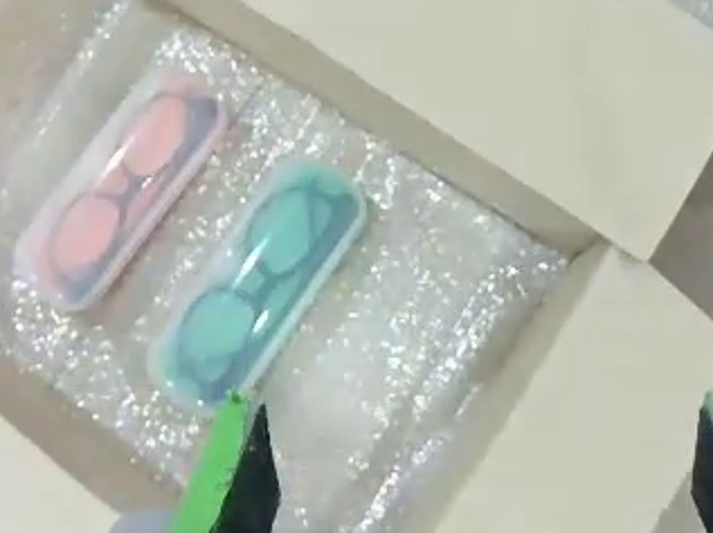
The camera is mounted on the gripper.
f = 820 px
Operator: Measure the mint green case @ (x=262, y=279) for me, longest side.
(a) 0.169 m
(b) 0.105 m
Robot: (a)
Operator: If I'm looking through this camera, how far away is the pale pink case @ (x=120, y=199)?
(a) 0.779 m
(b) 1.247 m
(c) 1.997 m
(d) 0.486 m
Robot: (d)
